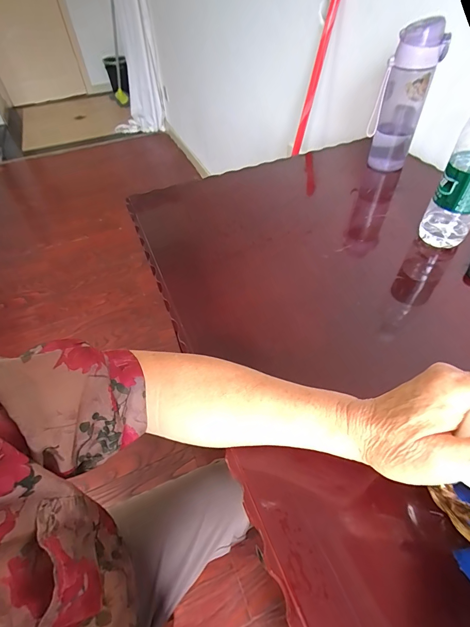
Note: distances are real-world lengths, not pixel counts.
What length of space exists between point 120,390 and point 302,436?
162mm

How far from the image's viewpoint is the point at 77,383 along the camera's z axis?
249mm

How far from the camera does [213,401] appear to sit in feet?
0.907

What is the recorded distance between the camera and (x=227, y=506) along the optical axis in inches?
20.30

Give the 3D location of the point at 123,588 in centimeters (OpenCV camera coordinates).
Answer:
(-9.8, 24.3, 28.4)

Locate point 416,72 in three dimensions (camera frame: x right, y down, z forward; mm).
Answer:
(291, -386, 517)

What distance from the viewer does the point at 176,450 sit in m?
1.022

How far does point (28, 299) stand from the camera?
156.9 centimetres

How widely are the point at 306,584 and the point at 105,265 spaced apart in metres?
1.697

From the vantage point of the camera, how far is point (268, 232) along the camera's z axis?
505 mm

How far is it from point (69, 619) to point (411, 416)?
277mm

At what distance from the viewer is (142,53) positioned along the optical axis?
185.3 centimetres

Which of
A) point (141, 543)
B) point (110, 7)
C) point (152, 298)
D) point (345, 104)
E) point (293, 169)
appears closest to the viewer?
point (141, 543)

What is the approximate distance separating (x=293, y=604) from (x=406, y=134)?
2.272 ft

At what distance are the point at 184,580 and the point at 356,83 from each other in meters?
1.139

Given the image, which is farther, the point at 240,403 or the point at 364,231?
the point at 364,231

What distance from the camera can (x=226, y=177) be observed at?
2.178 feet

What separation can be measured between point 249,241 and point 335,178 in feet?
1.163

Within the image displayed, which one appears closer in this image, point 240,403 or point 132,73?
point 240,403

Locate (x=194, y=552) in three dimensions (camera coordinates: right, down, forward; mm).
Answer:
(-61, 361, 487)

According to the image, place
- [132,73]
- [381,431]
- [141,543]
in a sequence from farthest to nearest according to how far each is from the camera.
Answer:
[132,73] → [141,543] → [381,431]

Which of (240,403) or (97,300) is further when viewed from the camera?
(97,300)

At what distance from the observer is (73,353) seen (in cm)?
25.7
